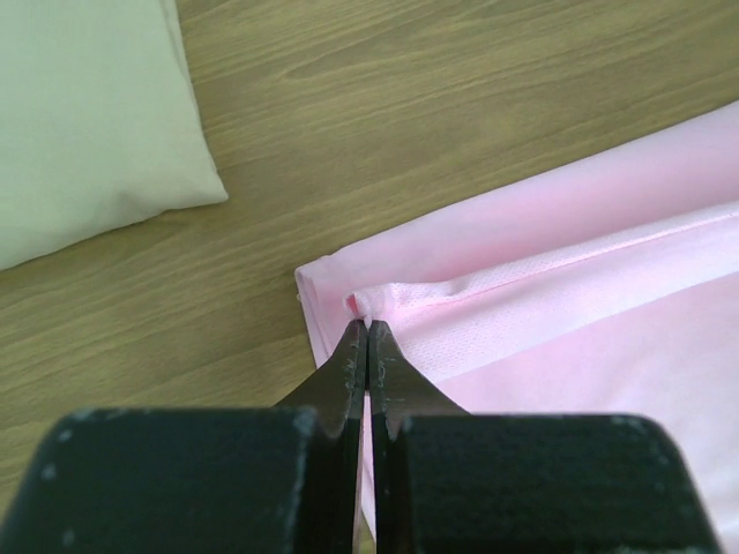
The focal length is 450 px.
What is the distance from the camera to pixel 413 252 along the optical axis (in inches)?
9.77

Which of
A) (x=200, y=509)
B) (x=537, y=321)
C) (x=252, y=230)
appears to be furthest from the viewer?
(x=252, y=230)

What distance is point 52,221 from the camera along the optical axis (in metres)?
0.219

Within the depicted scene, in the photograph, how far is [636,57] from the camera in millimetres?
275

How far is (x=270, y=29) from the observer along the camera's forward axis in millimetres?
274

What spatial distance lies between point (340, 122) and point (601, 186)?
6.08 inches

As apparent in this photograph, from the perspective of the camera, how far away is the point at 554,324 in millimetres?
228

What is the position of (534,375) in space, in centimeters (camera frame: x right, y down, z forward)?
(8.3, 5.4, 23.2)

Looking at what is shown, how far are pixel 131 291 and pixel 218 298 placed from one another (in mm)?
48

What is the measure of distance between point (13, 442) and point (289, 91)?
0.792 feet

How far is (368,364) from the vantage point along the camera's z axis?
10.9 centimetres

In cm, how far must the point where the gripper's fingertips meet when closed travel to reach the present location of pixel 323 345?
9.4

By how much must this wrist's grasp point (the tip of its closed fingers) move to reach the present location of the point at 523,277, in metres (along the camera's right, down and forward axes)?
(0.076, -0.015, 0.074)

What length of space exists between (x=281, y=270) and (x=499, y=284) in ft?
0.379

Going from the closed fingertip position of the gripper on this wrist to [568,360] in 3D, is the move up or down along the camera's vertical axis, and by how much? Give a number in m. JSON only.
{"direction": "down", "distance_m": 0.029}

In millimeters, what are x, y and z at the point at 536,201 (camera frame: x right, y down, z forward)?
(92, -40, 256)

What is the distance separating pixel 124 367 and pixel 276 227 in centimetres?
11.0

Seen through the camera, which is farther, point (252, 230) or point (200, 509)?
point (252, 230)

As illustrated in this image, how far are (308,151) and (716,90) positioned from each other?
0.248 meters

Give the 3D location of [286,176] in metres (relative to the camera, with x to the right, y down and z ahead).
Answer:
(-0.049, -0.055, 0.258)

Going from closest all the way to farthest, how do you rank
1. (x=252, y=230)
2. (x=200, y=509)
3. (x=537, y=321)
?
(x=200, y=509), (x=537, y=321), (x=252, y=230)

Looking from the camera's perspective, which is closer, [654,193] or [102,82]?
[102,82]

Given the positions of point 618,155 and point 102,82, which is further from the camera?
point 618,155

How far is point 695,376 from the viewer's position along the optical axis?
234mm

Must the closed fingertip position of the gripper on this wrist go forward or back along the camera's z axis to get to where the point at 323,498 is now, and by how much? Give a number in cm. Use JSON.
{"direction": "back", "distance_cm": 10.1}

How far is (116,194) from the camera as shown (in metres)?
0.220

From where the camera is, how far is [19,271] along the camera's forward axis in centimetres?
24.6
